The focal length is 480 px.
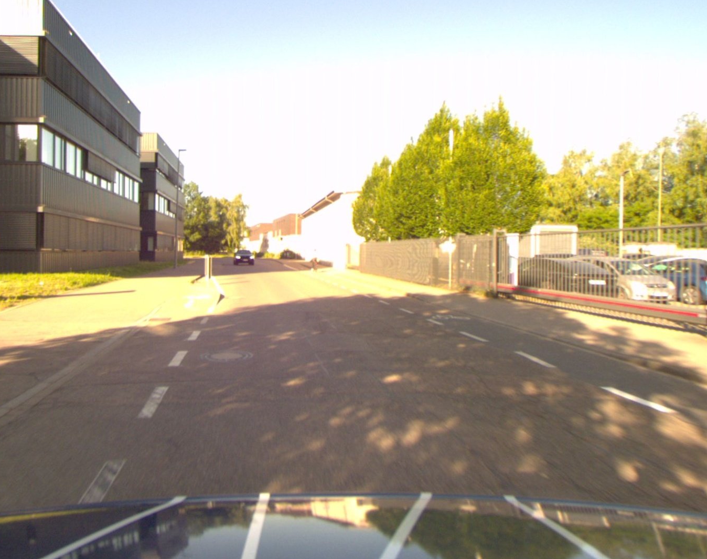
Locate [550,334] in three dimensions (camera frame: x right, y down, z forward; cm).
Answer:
(394, 111, 1108)

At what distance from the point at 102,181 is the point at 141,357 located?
21.1 meters

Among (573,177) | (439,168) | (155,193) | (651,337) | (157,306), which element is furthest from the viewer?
(573,177)

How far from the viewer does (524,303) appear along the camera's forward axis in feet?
54.9

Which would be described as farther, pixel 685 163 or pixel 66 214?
pixel 685 163

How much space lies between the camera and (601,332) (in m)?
11.2

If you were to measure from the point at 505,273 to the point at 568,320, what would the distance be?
13.4 feet

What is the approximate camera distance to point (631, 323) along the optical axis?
1294 cm

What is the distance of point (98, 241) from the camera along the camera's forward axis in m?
23.5

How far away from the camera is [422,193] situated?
73.3ft

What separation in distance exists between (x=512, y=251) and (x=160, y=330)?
41.4 feet

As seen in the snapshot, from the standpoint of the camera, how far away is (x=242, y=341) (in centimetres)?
877

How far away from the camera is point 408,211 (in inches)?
900

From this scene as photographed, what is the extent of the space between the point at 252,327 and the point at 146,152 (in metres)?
34.1

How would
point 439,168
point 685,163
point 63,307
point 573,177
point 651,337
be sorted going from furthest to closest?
1. point 573,177
2. point 685,163
3. point 439,168
4. point 63,307
5. point 651,337

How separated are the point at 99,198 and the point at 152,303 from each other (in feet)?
45.4

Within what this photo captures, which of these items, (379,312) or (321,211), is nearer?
(379,312)

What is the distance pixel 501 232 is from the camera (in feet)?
60.2

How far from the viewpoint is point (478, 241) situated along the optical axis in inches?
713

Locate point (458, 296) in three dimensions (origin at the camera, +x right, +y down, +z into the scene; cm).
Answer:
(343, 57, 1787)

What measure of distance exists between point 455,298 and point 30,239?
16.2m

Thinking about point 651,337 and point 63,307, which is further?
point 63,307

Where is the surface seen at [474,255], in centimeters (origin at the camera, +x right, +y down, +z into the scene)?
(399, -86, 1787)
